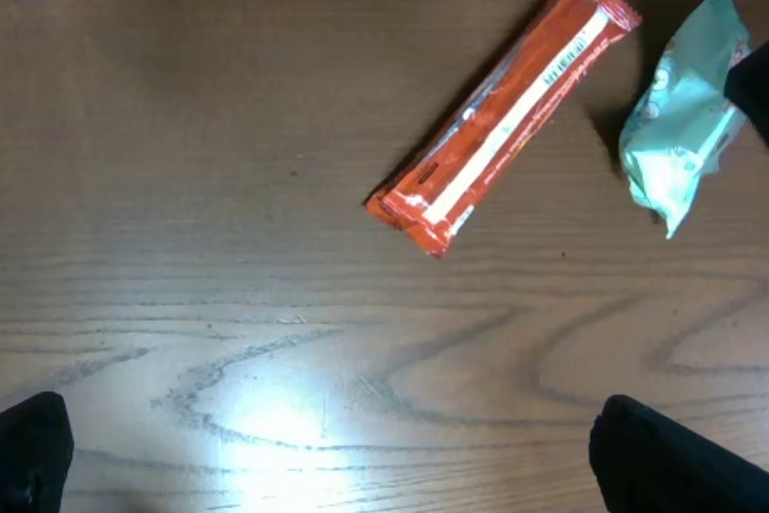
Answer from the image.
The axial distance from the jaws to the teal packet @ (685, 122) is 9 in.
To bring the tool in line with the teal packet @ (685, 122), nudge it right.
